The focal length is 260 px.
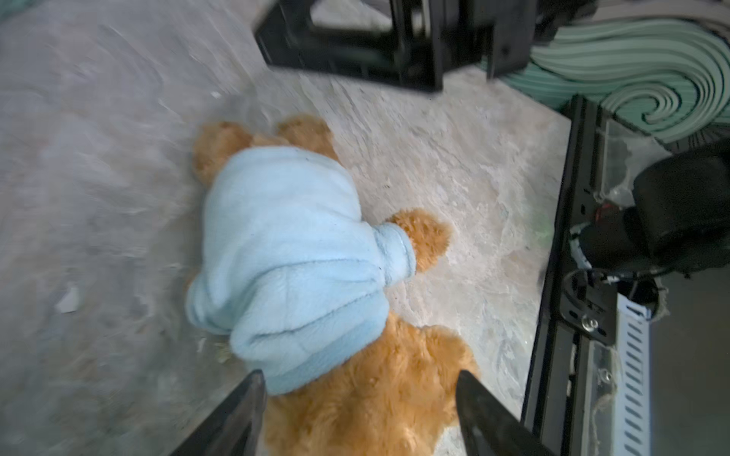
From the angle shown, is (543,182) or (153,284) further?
(543,182)

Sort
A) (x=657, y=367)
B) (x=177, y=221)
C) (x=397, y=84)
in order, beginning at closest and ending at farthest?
(x=397, y=84)
(x=177, y=221)
(x=657, y=367)

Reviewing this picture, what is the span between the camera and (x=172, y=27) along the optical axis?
1.147 ft

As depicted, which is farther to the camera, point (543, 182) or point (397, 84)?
point (543, 182)

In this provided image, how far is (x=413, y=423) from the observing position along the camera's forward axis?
5.66 inches

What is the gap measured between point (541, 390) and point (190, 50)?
0.560m

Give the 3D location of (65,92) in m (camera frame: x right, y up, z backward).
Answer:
(-0.326, 0.149, -0.284)

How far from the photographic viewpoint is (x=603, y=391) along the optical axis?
264mm

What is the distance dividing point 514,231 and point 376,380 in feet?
0.892

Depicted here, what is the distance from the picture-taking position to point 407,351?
16.0 cm

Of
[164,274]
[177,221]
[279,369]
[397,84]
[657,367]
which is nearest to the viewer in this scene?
[397,84]

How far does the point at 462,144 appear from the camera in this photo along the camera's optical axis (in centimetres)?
36.6

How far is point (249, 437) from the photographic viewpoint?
0.081m

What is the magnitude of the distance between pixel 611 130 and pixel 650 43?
117 mm

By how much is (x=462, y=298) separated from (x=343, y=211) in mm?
175

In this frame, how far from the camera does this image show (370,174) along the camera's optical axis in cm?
31.7

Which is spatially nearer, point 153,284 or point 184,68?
point 153,284

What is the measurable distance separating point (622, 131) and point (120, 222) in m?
0.728

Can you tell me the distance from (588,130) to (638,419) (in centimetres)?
39.6

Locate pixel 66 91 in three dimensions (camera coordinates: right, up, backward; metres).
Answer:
(-0.326, 0.150, -0.285)

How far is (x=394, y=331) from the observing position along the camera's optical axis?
164 millimetres

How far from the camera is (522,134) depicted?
39.9 cm

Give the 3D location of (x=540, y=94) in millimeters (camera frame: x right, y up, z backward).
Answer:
(352, 254, -497)
